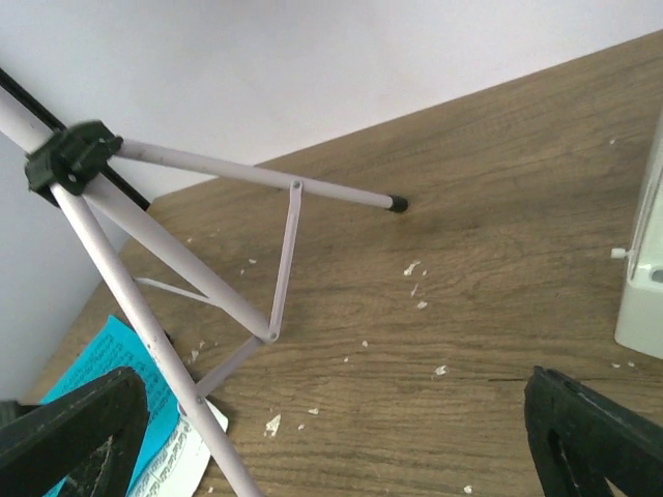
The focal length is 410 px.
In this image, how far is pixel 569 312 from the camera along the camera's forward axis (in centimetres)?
30.2

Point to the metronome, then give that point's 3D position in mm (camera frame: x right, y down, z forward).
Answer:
(644, 280), at (180, 18, 228)

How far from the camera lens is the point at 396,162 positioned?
530 millimetres

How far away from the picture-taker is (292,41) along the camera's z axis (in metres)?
0.546

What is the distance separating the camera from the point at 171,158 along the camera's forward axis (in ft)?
0.932

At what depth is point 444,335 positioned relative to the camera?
13.40 inches

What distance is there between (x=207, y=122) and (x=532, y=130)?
50.6 centimetres

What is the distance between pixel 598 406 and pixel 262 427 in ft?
1.140

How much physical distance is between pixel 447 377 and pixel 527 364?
60 mm

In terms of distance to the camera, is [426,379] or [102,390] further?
[426,379]

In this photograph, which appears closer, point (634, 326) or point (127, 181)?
point (634, 326)

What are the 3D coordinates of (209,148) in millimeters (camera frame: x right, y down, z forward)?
(-218, -182, 734)

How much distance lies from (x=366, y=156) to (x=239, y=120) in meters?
0.238

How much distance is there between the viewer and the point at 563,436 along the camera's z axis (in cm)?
7.9

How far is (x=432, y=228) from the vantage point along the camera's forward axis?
0.425 m

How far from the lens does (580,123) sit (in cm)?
41.4

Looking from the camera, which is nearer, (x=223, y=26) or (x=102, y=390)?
(x=102, y=390)

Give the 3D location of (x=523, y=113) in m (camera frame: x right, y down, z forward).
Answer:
(0.227, -0.158, 0.469)
